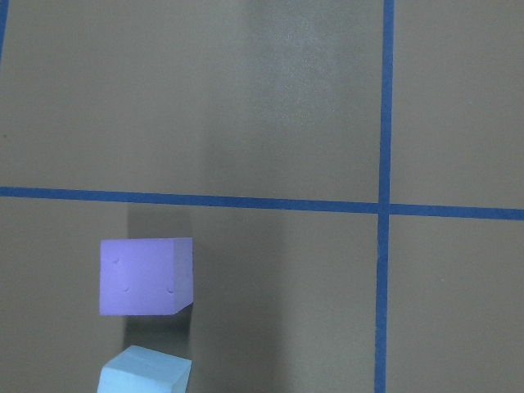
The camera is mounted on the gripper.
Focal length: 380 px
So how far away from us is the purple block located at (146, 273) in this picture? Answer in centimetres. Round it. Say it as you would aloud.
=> thirty centimetres
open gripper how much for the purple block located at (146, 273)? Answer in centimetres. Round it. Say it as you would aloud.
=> eight centimetres
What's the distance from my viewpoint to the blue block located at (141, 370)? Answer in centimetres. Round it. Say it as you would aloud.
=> thirty centimetres
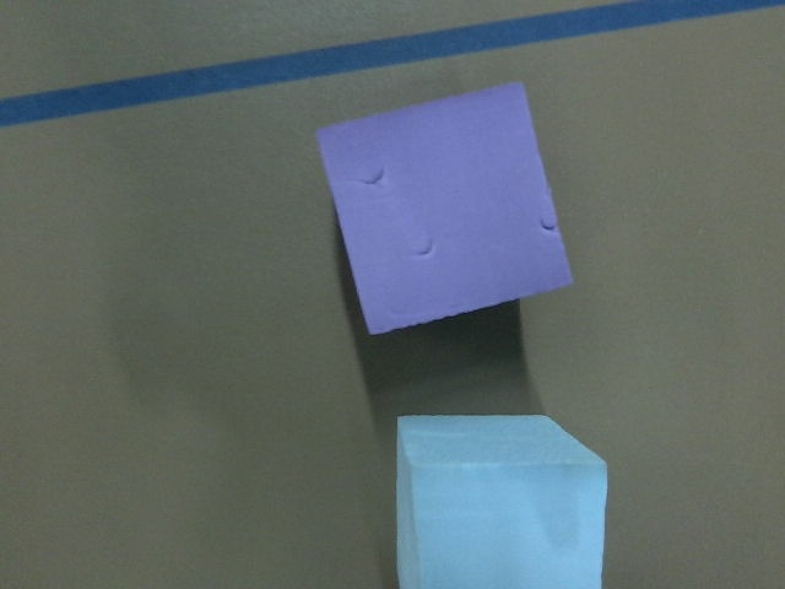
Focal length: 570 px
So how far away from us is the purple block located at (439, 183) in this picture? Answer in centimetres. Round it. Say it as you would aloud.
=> sixteen centimetres
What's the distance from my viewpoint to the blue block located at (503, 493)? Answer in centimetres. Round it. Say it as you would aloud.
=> fifteen centimetres
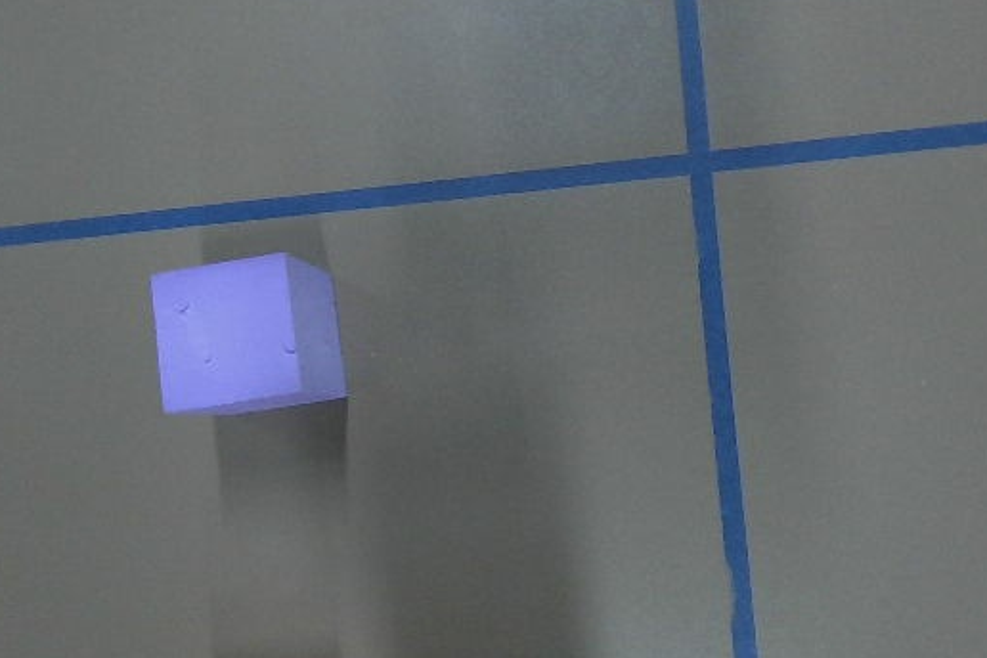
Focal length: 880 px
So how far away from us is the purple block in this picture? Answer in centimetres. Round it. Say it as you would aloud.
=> thirty-seven centimetres
